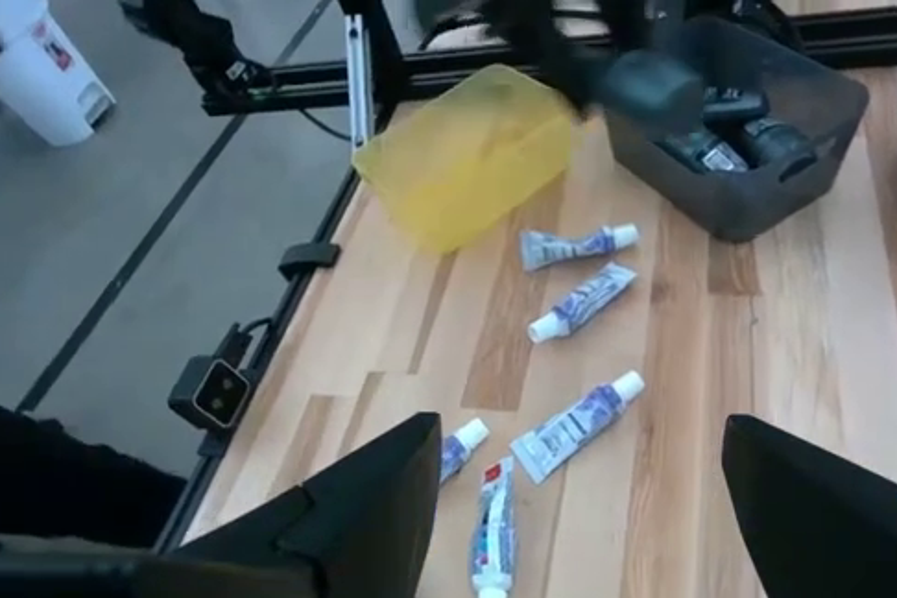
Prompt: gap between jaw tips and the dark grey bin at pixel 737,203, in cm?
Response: Roughly 40.2 cm

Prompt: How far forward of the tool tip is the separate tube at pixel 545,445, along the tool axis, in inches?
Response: Roughly 10.6 in

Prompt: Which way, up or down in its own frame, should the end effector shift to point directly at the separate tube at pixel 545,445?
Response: Down

